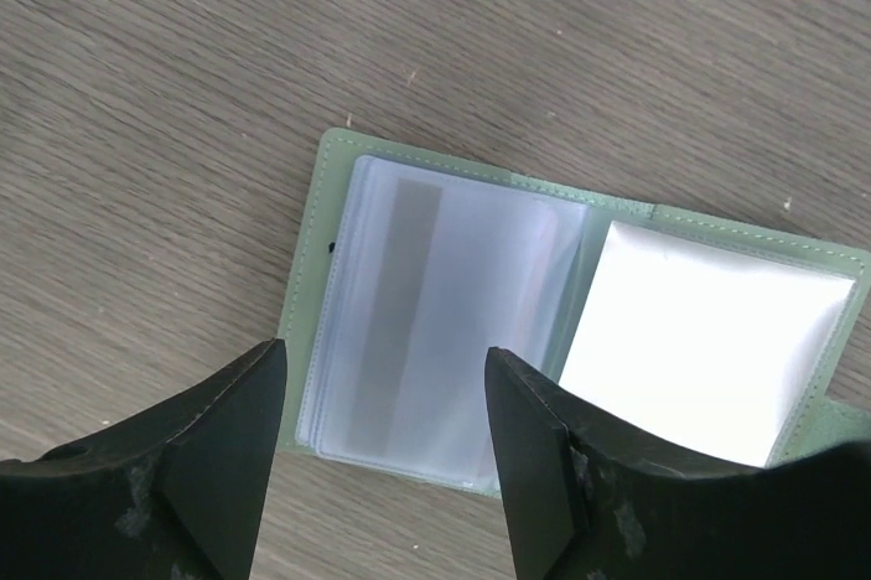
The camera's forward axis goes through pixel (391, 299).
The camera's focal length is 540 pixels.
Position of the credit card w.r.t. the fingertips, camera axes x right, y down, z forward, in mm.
(6, -14, 12)
